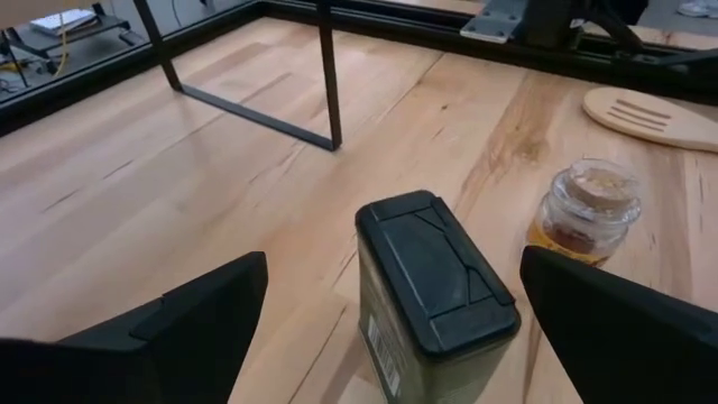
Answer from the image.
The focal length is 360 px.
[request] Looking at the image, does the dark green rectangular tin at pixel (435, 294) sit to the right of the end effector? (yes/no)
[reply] Yes.
